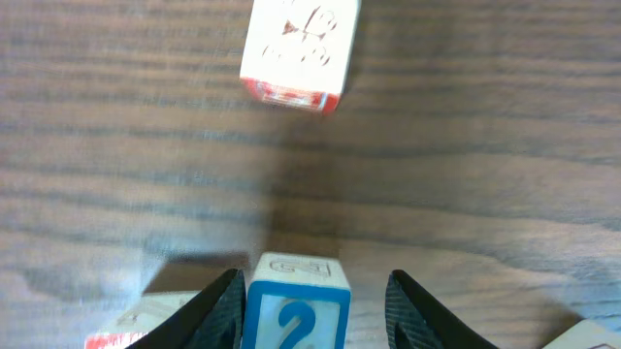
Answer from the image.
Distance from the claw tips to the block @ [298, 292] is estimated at 15 millimeters.
